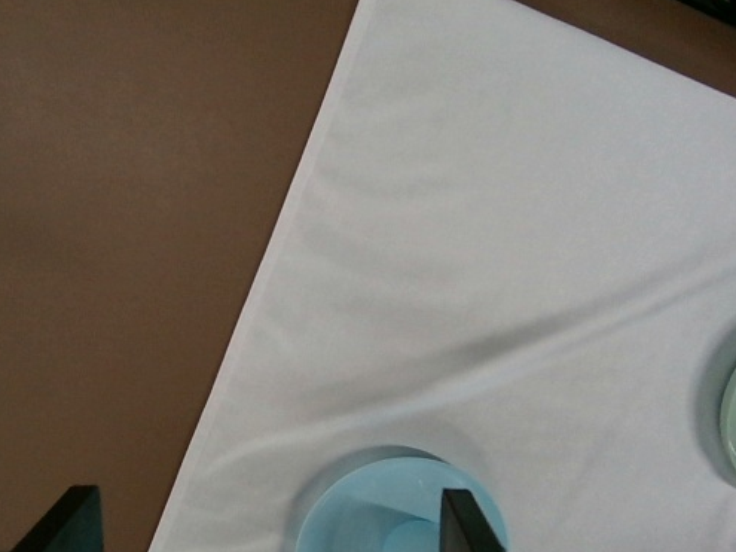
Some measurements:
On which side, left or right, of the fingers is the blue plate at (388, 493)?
My answer: right.
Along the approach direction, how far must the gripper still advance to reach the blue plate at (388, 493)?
321 mm or so.
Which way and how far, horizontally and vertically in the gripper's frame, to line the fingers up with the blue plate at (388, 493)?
It's 81 mm to the right and 130 mm down in the gripper's frame.
